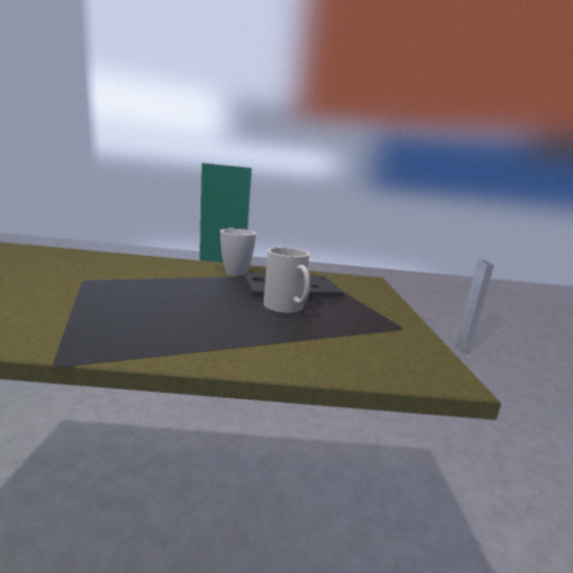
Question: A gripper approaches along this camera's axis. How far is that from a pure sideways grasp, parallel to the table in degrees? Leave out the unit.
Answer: 17

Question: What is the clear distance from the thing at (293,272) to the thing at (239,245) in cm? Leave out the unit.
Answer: 15.5

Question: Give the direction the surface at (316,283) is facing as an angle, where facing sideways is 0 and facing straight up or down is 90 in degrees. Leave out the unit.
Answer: 89

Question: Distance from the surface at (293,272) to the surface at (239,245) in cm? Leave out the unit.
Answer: 23.8

